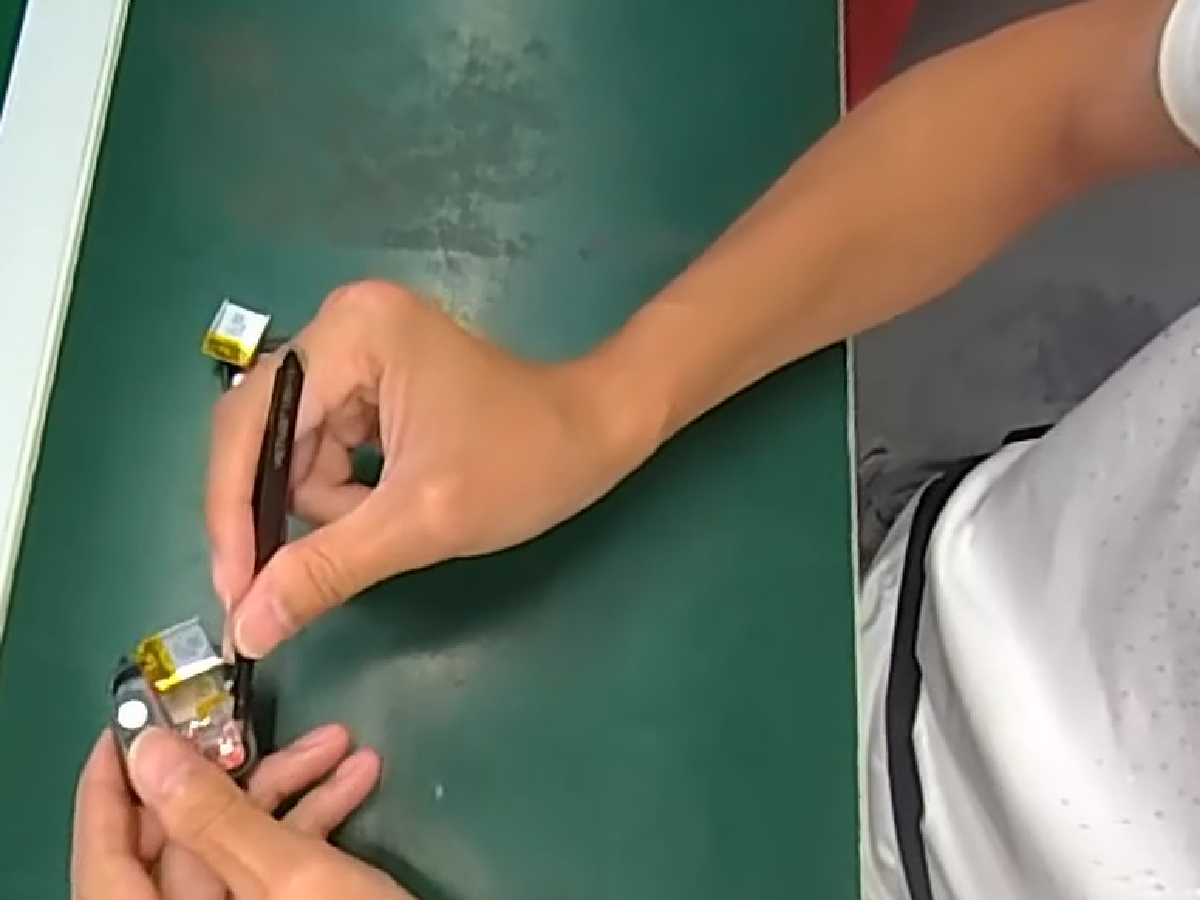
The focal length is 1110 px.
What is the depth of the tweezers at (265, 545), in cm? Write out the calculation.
Opposite edges: (295, 349), (251, 764)
Real size across the line of sight: about 11.6 cm
Size in pixels = sqrt((295 - 251)^2 + (764 - 349)^2) = 417 px
Depth = focal length * real size / size in pixels = 1110 * 11.6 / 417 = 30.9 cm
